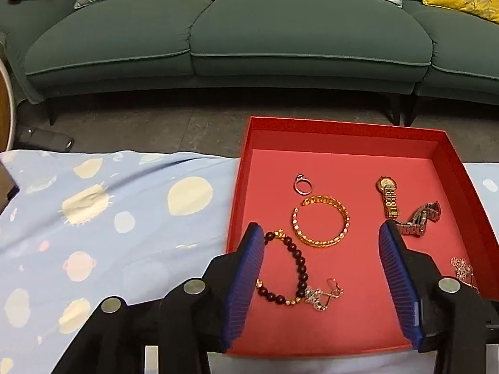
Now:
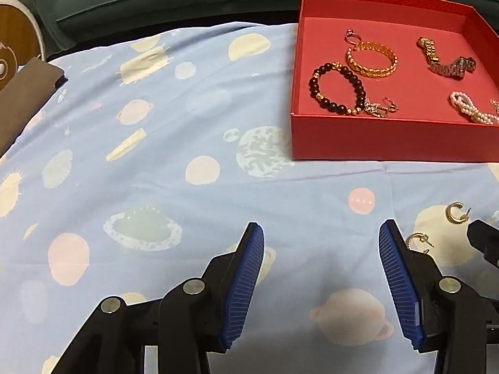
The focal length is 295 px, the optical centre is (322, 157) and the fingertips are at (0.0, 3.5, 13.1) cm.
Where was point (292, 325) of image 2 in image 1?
out of view
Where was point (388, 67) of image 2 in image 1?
[337, 235]
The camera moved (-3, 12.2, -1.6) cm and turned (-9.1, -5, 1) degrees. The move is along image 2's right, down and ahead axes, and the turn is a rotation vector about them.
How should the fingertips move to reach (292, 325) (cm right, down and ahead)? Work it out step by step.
In image 1: out of view, so can't triangulate
Depth ≈ 15.4 cm
Right of the camera ≈ -1.8 cm
Down from the camera ≈ 10.0 cm
From the fingertips = (right, down, depth) - fingertips = (-1.8, 10.0, 15.4) - (0.0, 3.5, 13.1) = (-1.8, 6.5, 2.3) cm
Is that point where the fingertips would close? no
